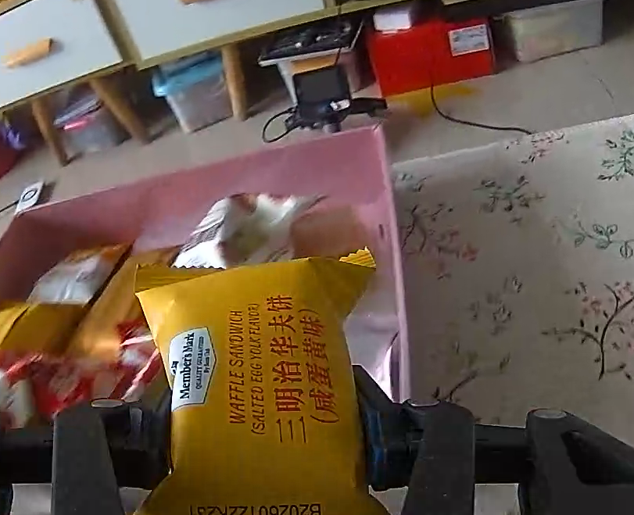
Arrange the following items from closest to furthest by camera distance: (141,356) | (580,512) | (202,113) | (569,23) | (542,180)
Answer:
(580,512) < (141,356) < (542,180) < (569,23) < (202,113)

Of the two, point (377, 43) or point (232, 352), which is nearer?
point (232, 352)

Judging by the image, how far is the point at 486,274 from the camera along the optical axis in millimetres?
278

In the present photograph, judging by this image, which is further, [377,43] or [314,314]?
[377,43]

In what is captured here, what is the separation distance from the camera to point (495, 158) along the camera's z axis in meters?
0.34

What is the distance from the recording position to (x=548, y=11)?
3.127 ft

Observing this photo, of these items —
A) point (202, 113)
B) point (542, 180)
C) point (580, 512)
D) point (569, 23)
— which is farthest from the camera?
point (202, 113)

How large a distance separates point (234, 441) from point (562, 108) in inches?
37.88

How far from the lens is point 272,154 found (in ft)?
1.07

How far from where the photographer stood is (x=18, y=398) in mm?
227

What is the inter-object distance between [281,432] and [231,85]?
3.539 feet

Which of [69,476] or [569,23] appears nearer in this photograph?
[69,476]

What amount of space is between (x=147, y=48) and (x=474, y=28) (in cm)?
60.5

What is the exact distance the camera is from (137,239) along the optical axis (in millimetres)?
368

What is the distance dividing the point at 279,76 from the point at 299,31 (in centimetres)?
13.7

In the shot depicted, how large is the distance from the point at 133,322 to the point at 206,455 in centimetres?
20.2

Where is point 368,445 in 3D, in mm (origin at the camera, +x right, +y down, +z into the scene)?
(9, 33, 99)

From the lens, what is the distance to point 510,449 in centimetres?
8.8

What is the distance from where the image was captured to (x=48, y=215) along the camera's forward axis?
0.36 metres

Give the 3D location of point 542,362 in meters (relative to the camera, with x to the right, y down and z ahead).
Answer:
(0.097, 0.045, 0.235)

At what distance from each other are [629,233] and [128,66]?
99.4cm

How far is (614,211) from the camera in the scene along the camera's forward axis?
0.28 m

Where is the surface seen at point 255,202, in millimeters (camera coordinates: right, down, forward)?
(-30, -27, 284)
